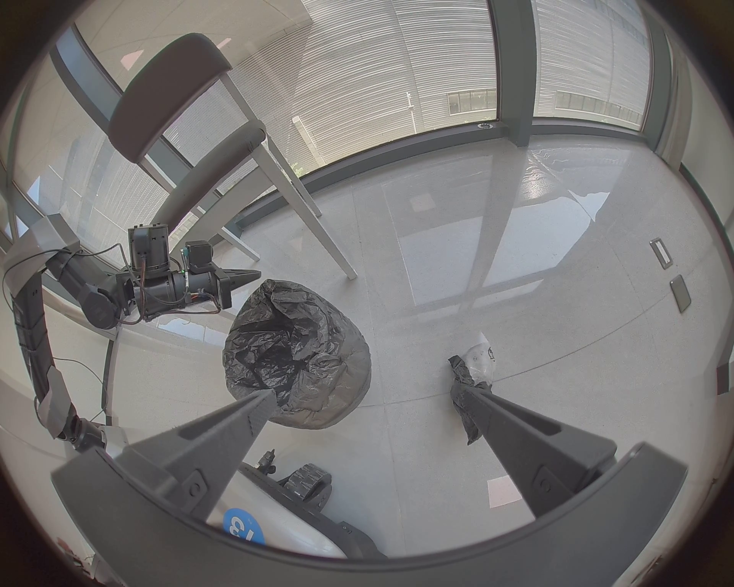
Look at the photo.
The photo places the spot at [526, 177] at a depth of 53.1 centimetres.
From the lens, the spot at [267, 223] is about 89.9 centimetres away.
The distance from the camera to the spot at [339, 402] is 25.6 centimetres.
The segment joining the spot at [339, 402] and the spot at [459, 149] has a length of 98.9 centimetres.
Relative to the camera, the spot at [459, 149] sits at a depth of 68.8 centimetres.
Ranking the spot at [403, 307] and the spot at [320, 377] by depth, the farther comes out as the spot at [403, 307].
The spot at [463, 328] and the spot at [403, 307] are 15.9 centimetres apart.
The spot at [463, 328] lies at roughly 43.3 centimetres from the camera.
